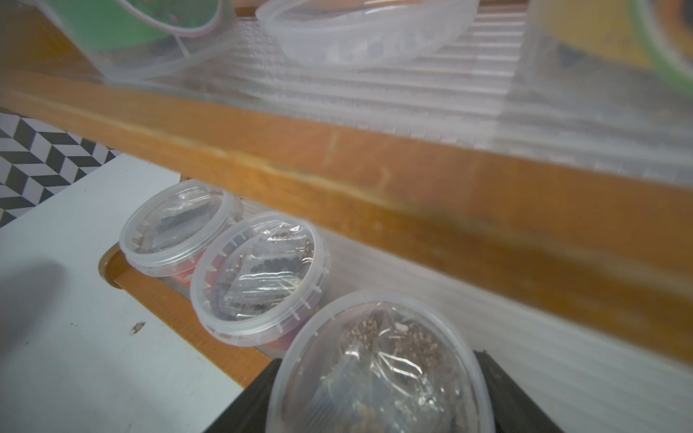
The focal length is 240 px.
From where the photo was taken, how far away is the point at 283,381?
0.081 metres

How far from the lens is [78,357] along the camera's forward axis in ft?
0.628

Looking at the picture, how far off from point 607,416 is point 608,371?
23 mm

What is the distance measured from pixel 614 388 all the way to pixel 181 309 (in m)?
0.280

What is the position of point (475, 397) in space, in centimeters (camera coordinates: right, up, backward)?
(3.7, -5.1, -7.7)

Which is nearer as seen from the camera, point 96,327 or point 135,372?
point 135,372

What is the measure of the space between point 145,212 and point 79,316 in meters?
0.149

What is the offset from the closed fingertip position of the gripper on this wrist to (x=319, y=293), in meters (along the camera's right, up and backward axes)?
(-0.021, 0.018, -0.027)

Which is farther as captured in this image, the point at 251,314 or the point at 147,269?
the point at 147,269

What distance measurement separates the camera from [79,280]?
24.0 centimetres

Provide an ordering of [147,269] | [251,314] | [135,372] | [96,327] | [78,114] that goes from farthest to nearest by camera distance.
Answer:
[96,327] > [135,372] > [147,269] > [251,314] > [78,114]

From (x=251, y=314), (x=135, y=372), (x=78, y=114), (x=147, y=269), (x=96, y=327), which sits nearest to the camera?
(x=78, y=114)

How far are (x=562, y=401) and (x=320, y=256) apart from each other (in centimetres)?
15.3

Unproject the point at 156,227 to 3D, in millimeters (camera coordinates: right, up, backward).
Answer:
(-126, -1, -149)

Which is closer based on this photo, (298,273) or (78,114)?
(78,114)

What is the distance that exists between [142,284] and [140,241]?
0.082 meters

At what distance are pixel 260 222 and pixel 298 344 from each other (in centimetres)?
7.5

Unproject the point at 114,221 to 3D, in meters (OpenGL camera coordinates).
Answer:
(-0.296, 0.004, -0.291)

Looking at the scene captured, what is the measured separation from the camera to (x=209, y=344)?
0.161 m

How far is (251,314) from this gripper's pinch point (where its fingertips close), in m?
0.055

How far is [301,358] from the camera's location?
8.4 cm

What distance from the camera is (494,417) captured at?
72 millimetres

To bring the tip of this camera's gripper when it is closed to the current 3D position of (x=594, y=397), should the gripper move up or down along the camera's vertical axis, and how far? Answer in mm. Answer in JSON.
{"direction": "down", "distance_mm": 38}

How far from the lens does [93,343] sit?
0.197 metres

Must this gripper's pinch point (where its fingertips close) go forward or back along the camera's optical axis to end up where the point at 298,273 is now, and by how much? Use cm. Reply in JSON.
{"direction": "forward", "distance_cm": 3.0}

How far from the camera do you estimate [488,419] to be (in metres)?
0.072

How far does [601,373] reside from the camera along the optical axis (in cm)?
13.8
